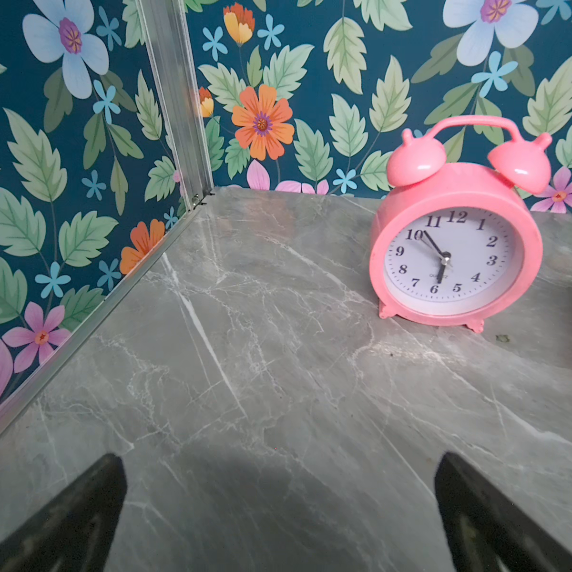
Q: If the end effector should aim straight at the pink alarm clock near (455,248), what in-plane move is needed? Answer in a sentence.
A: The offset is 0.117 m right and 0.012 m up.
